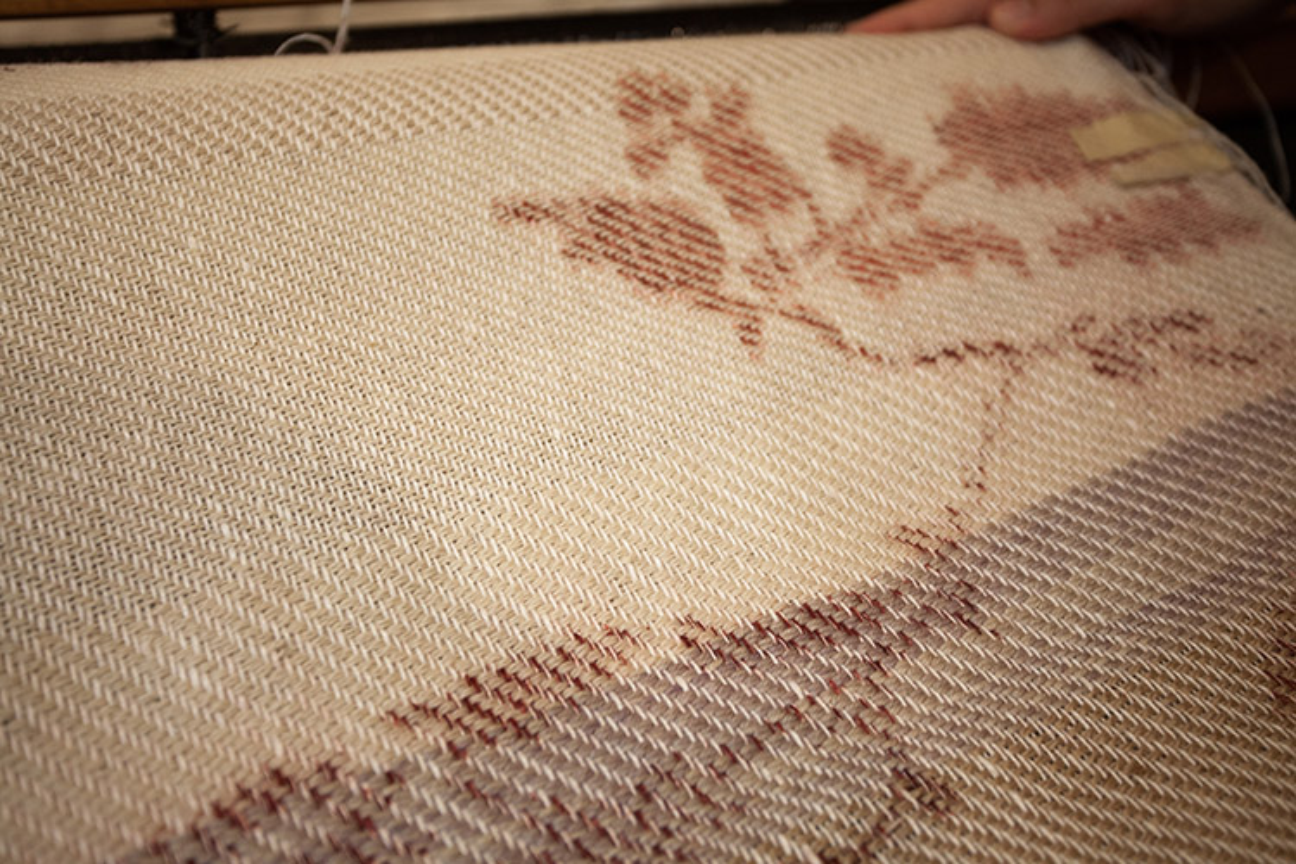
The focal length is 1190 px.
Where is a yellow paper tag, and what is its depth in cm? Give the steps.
Location: (1130, 133)
Opposite edges: (1075, 144), (1194, 121)
Apparent size = √((1194 - 1075)² + (144 - 121)²) = 121 px
Real size ≈ 5.0 cm
Depth = focal length × real size / apparent size = 1190 × 5.0 / 121 = 49.2 cm
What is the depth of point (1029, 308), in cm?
43.1
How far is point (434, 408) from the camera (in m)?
0.36
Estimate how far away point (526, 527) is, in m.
0.35
